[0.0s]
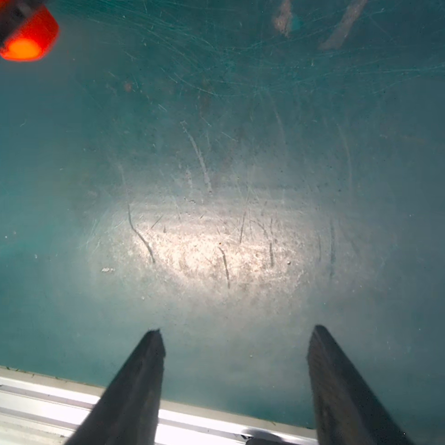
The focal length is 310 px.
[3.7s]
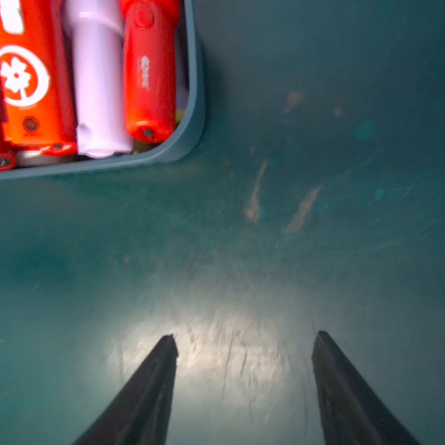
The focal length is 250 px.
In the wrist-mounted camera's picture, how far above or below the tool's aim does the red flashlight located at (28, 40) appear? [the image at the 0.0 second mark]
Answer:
7.9 cm up.
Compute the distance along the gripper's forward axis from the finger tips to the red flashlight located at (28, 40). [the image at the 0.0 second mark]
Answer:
10.7 cm.
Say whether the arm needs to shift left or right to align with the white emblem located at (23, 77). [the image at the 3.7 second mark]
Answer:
Left.
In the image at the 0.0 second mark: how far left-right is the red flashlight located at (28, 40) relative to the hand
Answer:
10.7 cm to the left.
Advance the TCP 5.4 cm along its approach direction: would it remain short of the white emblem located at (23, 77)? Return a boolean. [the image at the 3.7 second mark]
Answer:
True
